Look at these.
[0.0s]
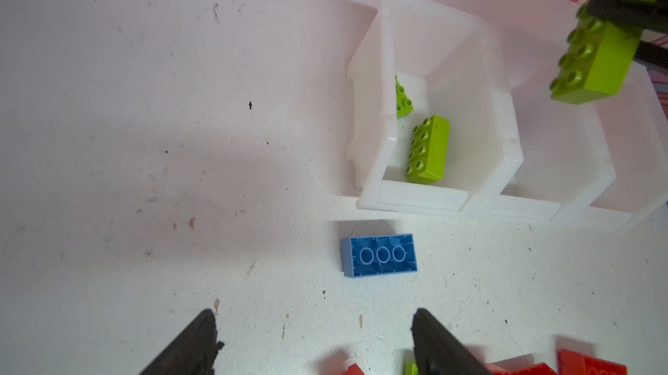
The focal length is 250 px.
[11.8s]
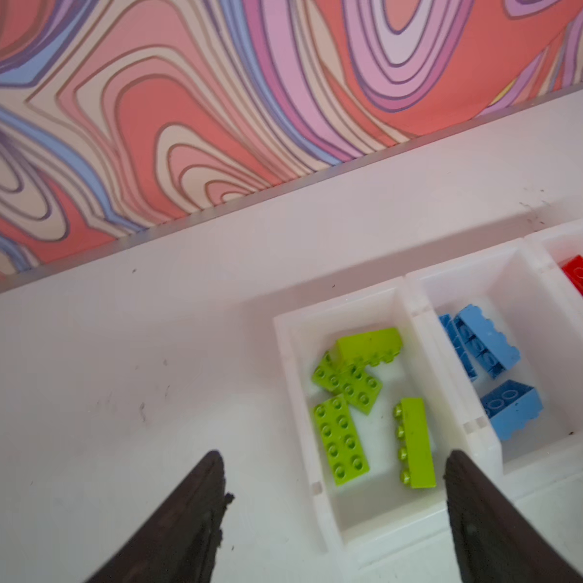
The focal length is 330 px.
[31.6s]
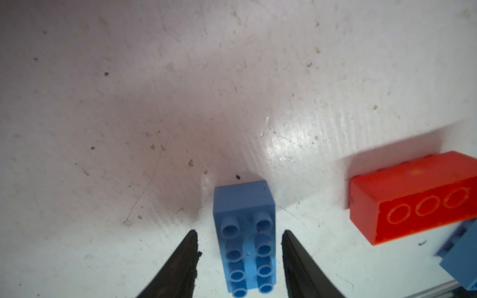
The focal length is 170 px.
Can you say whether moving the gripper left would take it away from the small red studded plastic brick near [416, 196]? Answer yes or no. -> yes
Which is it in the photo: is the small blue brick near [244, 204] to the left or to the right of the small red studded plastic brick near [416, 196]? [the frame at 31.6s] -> left
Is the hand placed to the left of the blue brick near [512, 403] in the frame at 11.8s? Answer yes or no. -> yes
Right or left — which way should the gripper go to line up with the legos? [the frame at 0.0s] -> right
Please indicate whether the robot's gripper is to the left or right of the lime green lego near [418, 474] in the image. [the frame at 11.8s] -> left
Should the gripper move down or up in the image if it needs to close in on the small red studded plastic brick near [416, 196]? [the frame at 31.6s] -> up
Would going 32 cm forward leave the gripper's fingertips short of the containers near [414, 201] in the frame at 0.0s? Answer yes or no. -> no
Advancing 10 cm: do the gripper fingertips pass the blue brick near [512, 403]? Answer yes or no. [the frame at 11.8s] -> no
